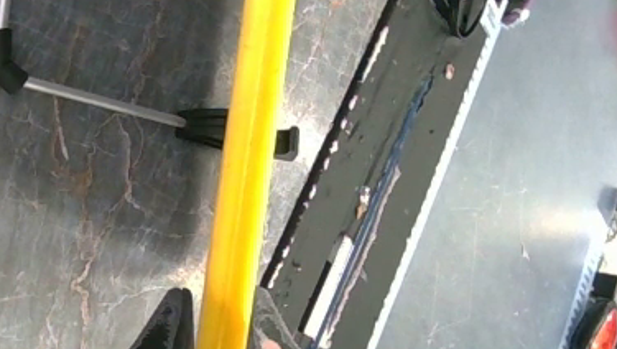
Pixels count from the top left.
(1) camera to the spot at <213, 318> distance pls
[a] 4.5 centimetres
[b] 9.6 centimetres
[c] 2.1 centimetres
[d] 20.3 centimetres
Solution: [b]
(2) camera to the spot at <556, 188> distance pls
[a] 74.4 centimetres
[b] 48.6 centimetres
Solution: [a]
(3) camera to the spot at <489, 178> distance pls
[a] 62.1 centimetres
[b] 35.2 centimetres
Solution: [a]
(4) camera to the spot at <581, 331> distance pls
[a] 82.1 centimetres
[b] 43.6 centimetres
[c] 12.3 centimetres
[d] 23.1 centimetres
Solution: [a]
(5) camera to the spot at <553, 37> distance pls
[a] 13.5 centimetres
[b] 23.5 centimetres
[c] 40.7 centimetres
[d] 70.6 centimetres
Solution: [d]
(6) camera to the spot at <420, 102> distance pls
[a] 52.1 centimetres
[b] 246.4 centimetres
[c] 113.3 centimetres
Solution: [a]
